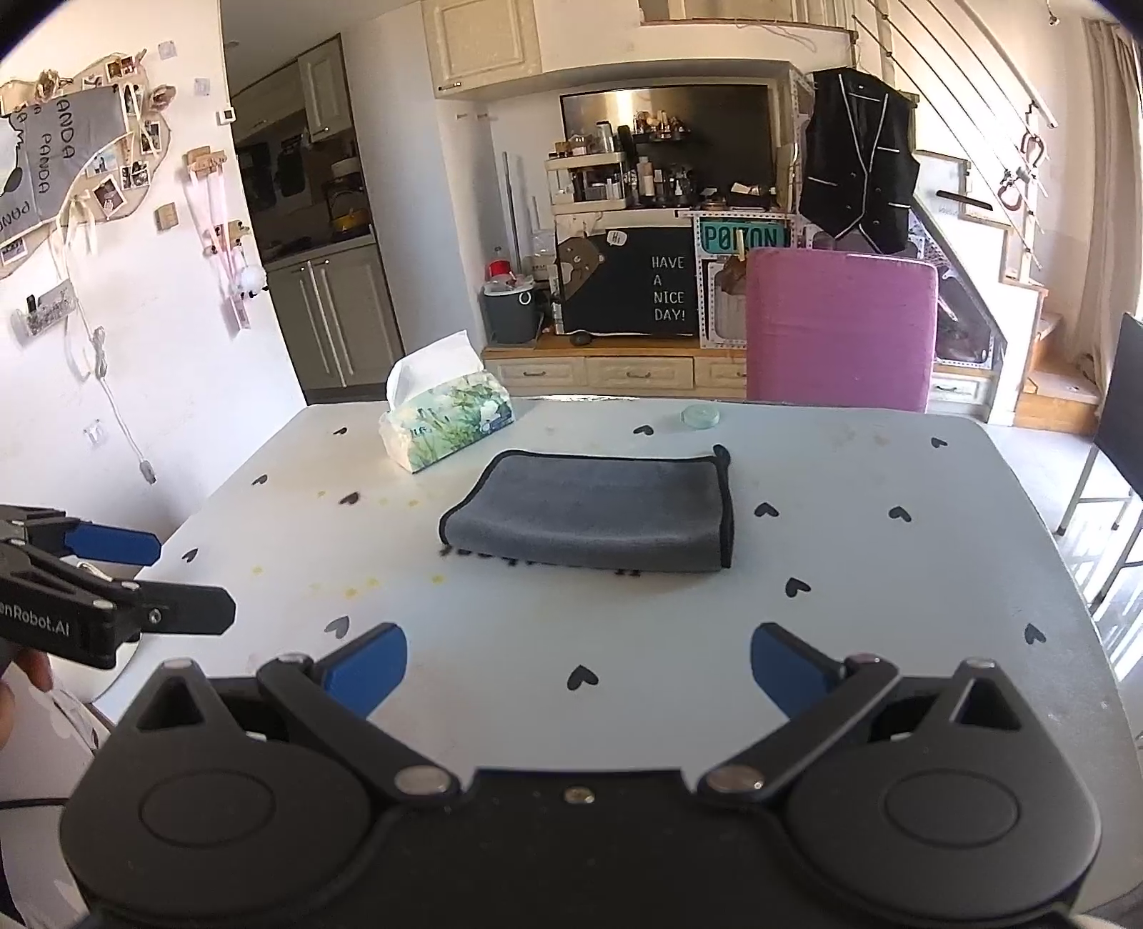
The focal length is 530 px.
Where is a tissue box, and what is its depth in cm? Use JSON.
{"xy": [454, 414], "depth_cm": 68.7}
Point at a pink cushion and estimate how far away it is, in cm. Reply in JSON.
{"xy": [839, 327], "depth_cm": 169.1}
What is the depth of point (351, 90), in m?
1.674
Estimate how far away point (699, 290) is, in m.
2.002
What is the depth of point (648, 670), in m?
0.408
